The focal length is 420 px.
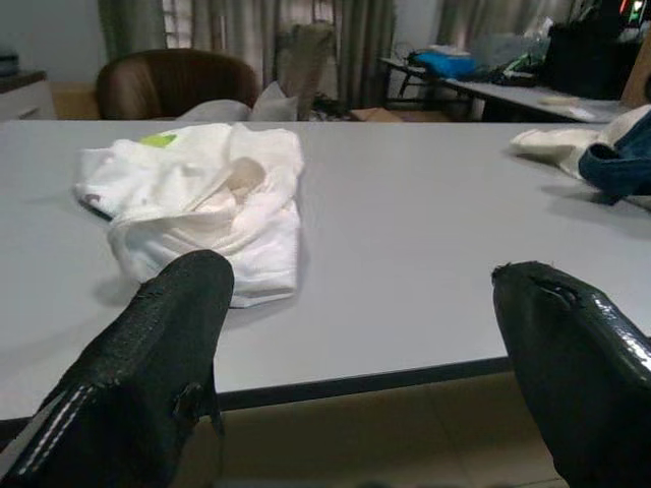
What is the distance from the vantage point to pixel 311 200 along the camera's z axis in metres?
0.494

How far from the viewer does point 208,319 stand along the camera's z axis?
0.085 metres

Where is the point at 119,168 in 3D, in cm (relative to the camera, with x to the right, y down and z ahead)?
(-24.7, -8.9, 48.7)

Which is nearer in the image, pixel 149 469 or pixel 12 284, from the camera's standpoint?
pixel 149 469

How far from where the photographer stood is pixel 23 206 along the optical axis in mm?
452

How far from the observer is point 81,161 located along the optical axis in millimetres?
499

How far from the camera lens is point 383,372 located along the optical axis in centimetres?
27.1

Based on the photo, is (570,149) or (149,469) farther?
(570,149)

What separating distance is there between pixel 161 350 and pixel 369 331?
25.1 centimetres

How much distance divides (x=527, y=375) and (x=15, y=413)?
27.9cm

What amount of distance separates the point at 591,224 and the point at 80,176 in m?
0.601

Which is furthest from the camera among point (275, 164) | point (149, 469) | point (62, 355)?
point (275, 164)

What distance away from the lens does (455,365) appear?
0.283 meters

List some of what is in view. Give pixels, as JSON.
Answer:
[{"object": "brown chair", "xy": [178, 85]}]

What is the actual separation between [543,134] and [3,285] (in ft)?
2.495

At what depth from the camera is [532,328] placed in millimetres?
82

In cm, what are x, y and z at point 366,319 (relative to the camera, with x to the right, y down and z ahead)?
(2.9, 5.8, 31.5)

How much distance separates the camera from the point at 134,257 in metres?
0.293
